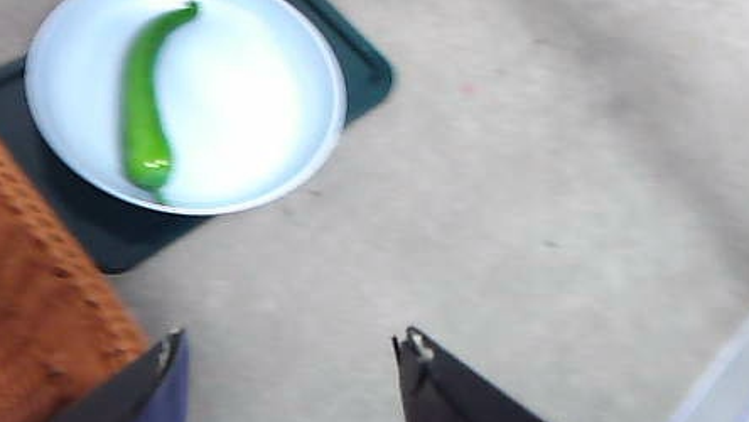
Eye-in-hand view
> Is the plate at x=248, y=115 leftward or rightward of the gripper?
left
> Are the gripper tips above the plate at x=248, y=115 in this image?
no
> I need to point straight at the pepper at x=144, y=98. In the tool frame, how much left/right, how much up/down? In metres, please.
0.096 metres to the left, 0.037 metres down
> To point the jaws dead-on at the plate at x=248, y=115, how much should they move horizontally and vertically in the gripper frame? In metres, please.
0.032 metres to the left, 0.056 metres down
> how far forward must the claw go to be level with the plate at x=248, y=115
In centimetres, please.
about 39.0 centimetres
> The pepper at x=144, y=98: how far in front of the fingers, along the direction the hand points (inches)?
about 14.2 inches
